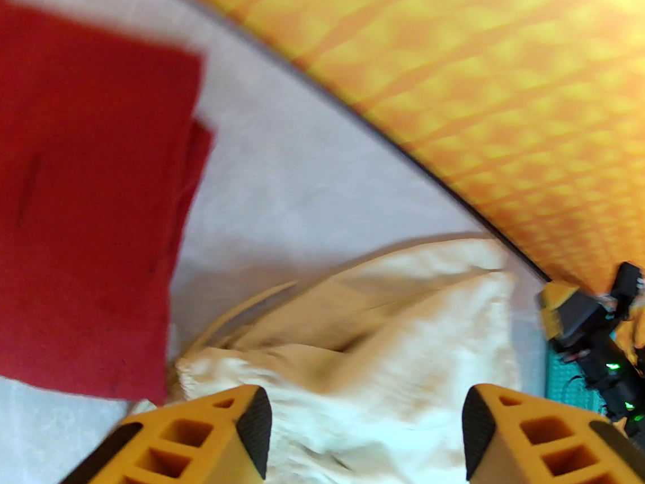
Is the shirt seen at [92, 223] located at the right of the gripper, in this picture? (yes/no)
No.
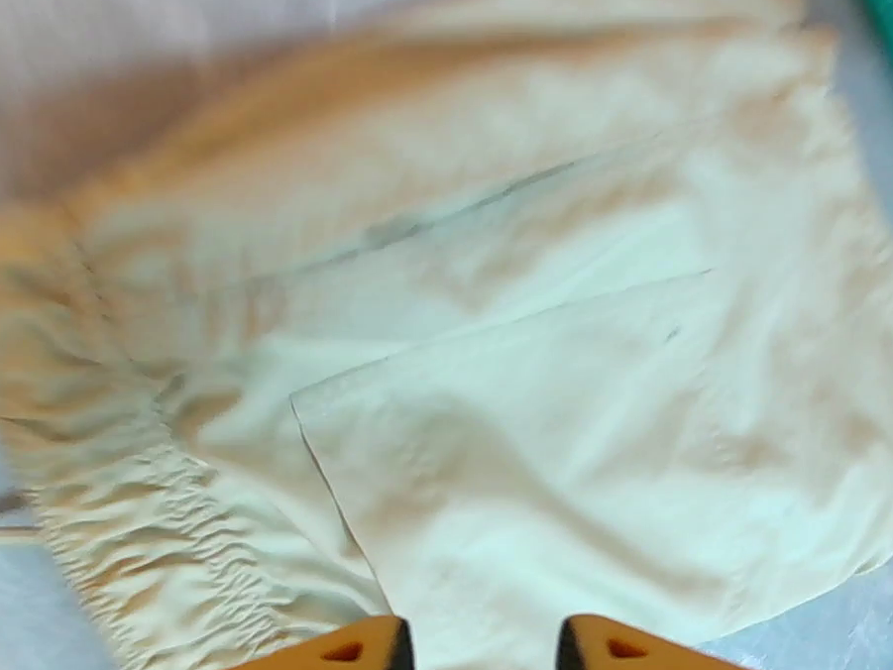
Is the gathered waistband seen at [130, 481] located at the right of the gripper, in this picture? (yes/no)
No.
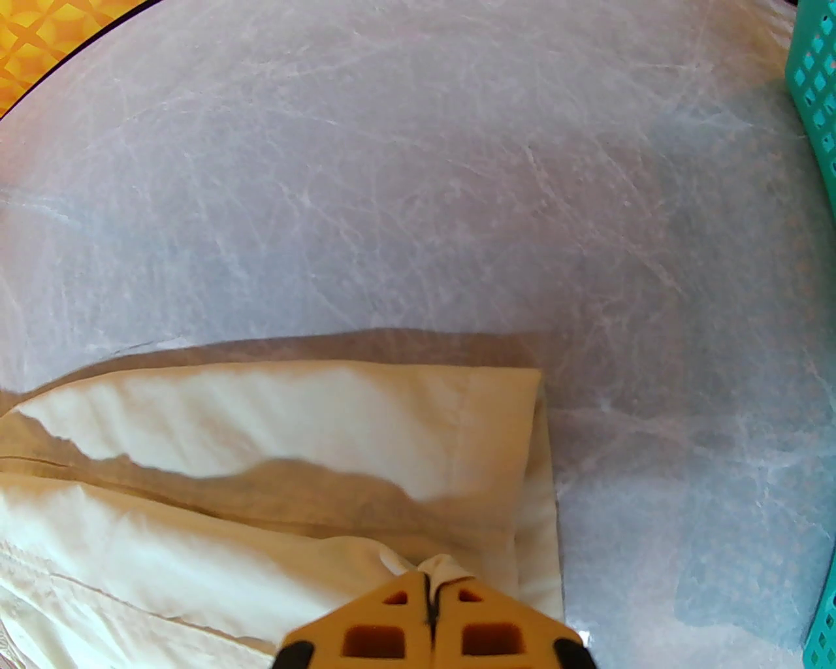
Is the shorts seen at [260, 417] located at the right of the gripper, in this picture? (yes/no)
No.
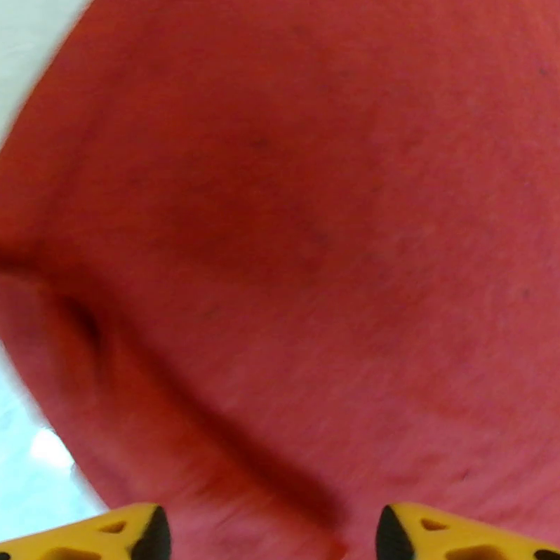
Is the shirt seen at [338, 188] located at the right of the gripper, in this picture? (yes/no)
Yes.
